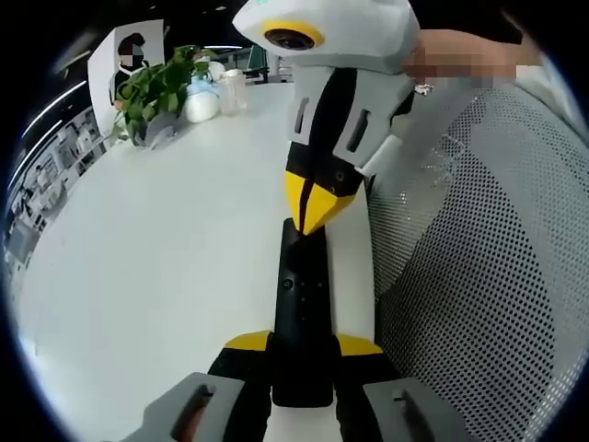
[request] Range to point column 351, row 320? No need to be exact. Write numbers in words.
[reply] thirteen centimetres
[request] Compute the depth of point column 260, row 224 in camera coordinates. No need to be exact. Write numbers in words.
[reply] nineteen centimetres
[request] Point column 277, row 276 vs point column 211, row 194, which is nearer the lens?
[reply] point column 277, row 276
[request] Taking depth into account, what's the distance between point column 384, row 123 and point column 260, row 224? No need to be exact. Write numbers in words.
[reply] fifteen centimetres
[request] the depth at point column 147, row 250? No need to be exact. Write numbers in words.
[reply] seventeen centimetres
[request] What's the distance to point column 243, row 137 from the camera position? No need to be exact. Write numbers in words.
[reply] thirty-four centimetres
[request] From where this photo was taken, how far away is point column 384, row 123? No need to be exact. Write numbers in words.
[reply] nine centimetres
